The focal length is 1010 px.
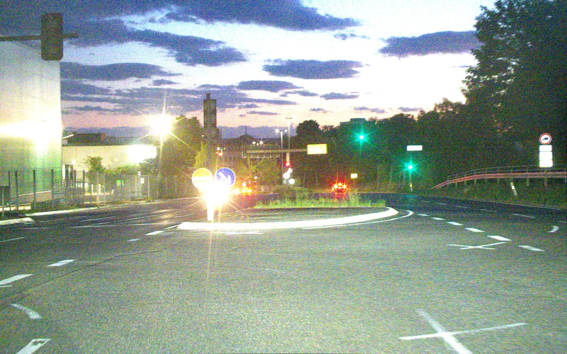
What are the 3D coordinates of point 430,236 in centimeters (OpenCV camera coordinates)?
(348, 146, 2369)

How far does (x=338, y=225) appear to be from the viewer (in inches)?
1100

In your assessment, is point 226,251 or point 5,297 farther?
point 226,251

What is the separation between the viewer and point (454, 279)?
14636 millimetres

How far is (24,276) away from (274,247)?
673cm

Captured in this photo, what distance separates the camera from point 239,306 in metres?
11.8

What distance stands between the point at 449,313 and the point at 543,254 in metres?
8.43

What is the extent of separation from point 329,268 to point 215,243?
19.3 feet

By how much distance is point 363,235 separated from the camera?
23728 millimetres

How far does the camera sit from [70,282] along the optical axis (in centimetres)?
1441

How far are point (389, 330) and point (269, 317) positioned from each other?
1.47m

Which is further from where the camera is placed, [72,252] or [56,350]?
[72,252]

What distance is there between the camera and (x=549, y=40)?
209 ft

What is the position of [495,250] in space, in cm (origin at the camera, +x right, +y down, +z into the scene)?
(422, 151, 1993)

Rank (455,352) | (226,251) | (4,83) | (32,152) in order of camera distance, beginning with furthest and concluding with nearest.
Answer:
(32,152), (4,83), (226,251), (455,352)

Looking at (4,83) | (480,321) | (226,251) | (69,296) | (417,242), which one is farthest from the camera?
(4,83)

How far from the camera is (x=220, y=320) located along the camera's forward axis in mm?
10615

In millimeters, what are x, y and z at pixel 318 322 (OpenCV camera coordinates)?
(377, 1533, 10484)

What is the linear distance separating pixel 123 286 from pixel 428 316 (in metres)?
4.66

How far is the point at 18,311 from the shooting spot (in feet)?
37.2

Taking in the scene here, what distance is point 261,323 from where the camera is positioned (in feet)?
34.4

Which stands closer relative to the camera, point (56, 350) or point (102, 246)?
point (56, 350)

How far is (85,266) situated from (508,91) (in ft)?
202
